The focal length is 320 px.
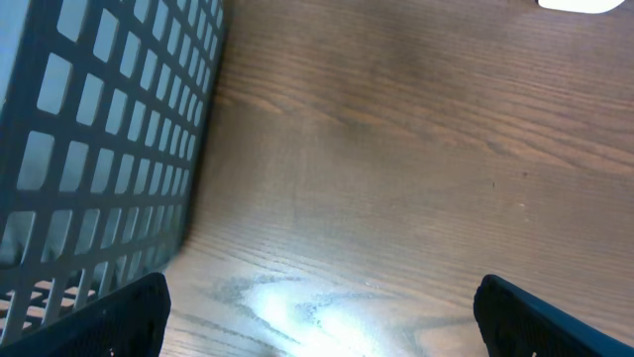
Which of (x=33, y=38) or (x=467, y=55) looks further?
(x=467, y=55)

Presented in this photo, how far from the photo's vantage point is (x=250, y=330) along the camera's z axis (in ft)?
1.201

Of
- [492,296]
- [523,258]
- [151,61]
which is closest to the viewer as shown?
[492,296]

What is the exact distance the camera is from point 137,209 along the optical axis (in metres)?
0.239

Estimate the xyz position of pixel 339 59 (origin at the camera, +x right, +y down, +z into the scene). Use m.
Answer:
(0.024, -0.144, 0.386)

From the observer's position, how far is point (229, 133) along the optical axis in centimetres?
38.4

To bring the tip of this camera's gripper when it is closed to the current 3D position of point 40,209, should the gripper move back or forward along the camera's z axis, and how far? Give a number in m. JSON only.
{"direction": "forward", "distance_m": 0.052}

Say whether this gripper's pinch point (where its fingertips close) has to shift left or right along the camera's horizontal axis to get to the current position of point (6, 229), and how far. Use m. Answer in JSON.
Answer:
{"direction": "left", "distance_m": 0.128}

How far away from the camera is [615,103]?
0.369m

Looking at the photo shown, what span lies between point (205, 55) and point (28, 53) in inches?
8.12

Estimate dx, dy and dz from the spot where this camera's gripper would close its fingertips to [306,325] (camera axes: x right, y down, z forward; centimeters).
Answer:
(-1.3, 13.3, 26.9)

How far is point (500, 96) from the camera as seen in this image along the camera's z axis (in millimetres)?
375

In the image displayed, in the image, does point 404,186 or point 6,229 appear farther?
point 404,186

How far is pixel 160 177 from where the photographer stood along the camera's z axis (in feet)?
0.883

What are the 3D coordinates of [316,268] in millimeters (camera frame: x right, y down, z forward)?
(-3, 102, 368)

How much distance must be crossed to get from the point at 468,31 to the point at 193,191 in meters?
0.379

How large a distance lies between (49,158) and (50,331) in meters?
0.117

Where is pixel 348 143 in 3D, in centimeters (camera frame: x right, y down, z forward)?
(3.4, -4.2, 37.8)

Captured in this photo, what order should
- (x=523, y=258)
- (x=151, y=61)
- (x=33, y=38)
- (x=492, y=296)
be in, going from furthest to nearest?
1. (x=523, y=258)
2. (x=151, y=61)
3. (x=33, y=38)
4. (x=492, y=296)

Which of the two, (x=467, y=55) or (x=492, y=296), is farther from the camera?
(x=467, y=55)

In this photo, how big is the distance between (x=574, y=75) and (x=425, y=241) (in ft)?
0.860

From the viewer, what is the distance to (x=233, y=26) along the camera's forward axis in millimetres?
395

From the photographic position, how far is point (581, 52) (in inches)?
14.78

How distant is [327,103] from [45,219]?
11.46 inches

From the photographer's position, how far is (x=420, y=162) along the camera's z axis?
1.222 ft

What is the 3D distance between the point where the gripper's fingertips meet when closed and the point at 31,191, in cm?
13.7

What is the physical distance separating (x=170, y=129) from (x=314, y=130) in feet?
0.535
